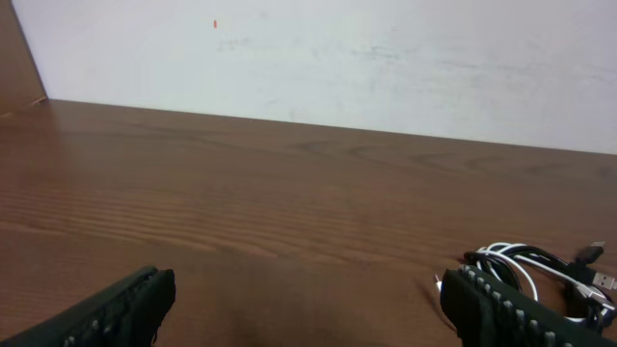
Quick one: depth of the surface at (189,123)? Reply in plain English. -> Roughly 56.8 cm.
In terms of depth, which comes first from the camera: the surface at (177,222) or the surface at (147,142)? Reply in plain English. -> It's the surface at (177,222).
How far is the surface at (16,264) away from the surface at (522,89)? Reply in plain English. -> Estimated: 74.5 cm.
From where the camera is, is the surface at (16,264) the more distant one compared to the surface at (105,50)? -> No
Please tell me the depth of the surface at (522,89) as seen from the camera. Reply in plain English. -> 56.1 cm, roughly.
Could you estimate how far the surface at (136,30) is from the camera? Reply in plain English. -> Roughly 53.6 cm from the viewpoint.
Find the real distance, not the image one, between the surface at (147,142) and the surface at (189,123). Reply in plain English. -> 9.0 cm
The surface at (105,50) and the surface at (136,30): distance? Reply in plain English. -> roughly 7.5 cm
